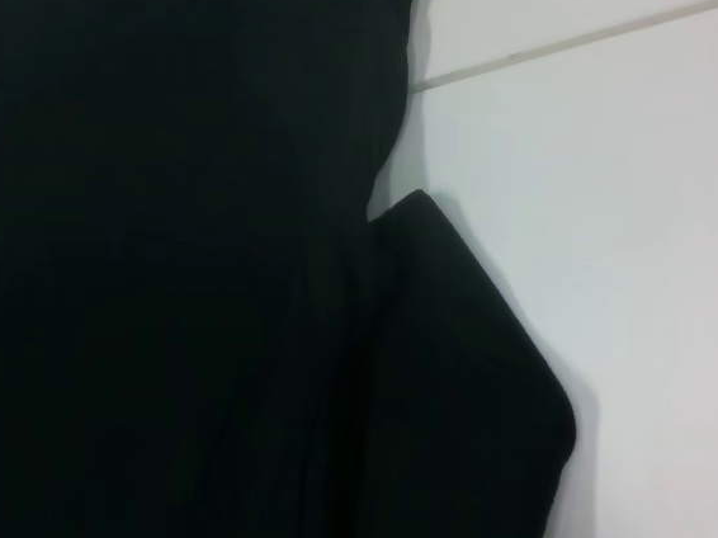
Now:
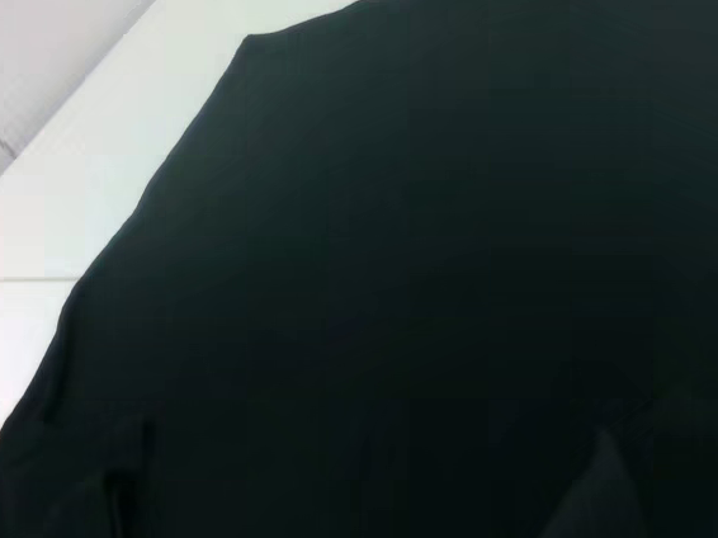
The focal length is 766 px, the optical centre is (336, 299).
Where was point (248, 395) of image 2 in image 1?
out of view
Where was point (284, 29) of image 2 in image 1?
out of view
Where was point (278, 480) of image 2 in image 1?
out of view
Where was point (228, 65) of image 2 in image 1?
out of view
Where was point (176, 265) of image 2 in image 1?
out of view
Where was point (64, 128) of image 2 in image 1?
out of view
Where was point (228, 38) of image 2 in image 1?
out of view
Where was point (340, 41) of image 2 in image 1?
out of view
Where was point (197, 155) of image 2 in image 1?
out of view
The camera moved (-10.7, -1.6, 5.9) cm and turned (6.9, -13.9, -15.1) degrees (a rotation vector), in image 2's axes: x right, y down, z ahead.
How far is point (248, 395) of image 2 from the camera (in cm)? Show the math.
Match in image 1: out of view, so can't triangulate
Depth by eye ≈ 40.4 cm
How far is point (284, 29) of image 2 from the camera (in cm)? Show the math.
Match in image 1: out of view, so can't triangulate
Depth by eye ≈ 72.9 cm
